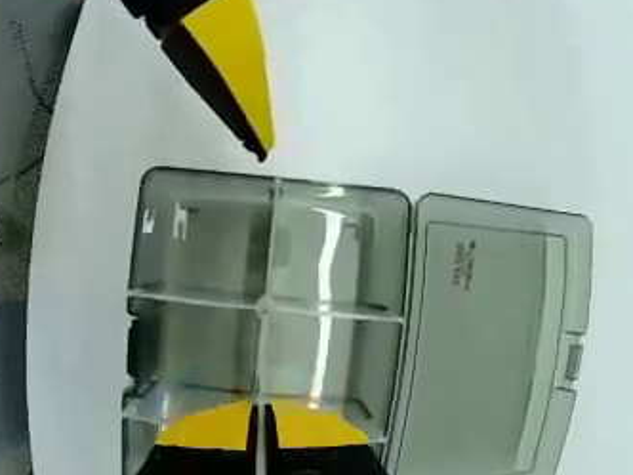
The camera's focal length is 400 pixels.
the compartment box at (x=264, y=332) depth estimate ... 20.2 centimeters.
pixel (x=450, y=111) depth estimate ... 22.9 centimeters.
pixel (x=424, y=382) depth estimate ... 19.9 centimeters.
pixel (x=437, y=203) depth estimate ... 18.0 centimeters.
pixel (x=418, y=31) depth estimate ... 23.2 centimeters.
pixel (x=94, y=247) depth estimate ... 19.3 centimeters.
